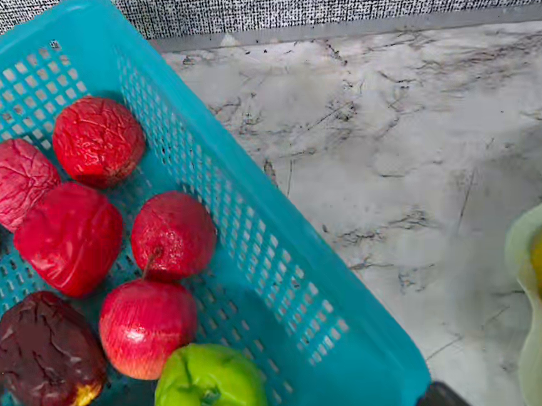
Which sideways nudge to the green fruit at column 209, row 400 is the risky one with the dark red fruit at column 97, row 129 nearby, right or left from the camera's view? Left
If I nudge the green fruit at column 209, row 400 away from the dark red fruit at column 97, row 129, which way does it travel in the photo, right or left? Right
